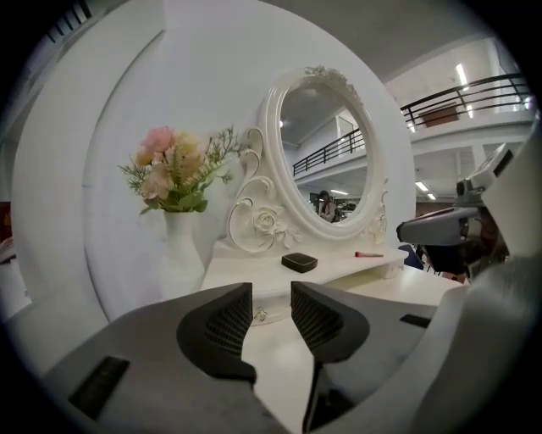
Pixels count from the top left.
Guess how far pixel column 207, row 202 is from the lens. In cm, please. Tell me briefly. Answer: About 25.6 cm from the camera.
Give me the depth of the drawer knob near column 261, row 314. In cm, please. Tell me briefly. Answer: I'd say 19.4 cm.
At what distance from the camera does pixel column 166, row 141 appear? In cm, please. Tell me briefly. Answer: Estimated at 11.6 cm.
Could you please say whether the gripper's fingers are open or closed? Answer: The gripper's fingers are open, with a gap between them.
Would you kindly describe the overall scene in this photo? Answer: A gripper with two black ridged fingers is reaching towards a white dressing table with an ornate oval mirror. A small black case and a red, pen-like item lie on the table, and a white vase of pink and yellow flowers stands to the left. Behind it is a large indoor space with an upper level, dark railings and bright ceiling lights.
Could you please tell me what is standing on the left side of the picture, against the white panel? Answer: A white vase of flowers
Depth order question: does pixel column 191, row 114 come after pixel column 384, row 181 going away from the camera? Answer: No.
